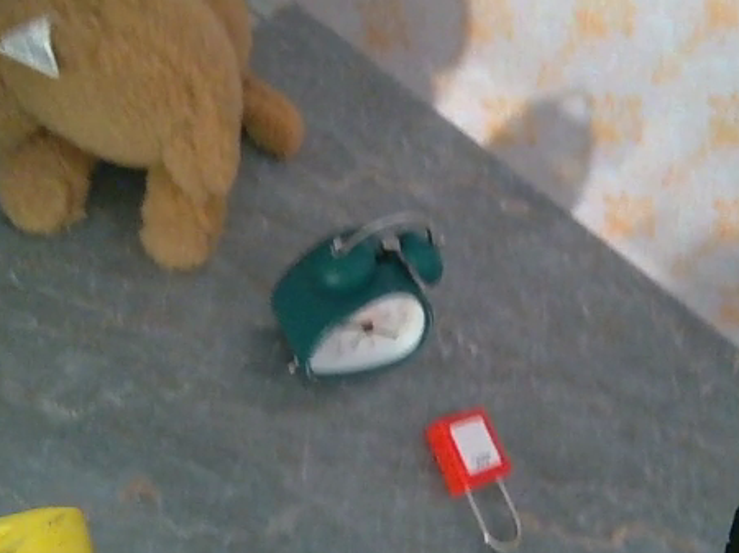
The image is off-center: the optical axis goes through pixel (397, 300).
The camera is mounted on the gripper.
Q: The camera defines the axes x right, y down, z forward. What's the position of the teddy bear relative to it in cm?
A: (-12.3, -10.5, 29.1)
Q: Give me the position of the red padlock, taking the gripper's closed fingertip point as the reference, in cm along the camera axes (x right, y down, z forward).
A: (4.3, 5.8, 30.6)
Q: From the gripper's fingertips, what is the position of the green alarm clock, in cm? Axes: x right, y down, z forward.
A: (-2.4, -2.6, 27.9)
